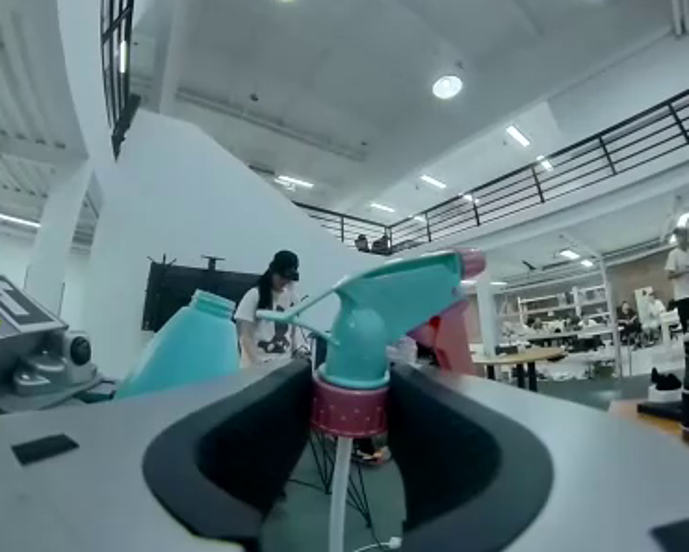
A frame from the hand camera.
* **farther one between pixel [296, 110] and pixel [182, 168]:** pixel [296, 110]
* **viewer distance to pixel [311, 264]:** 12.4 ft
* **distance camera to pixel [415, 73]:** 13.3 ft
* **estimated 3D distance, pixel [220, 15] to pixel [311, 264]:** 13.3 ft
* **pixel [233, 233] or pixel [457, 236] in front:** pixel [233, 233]
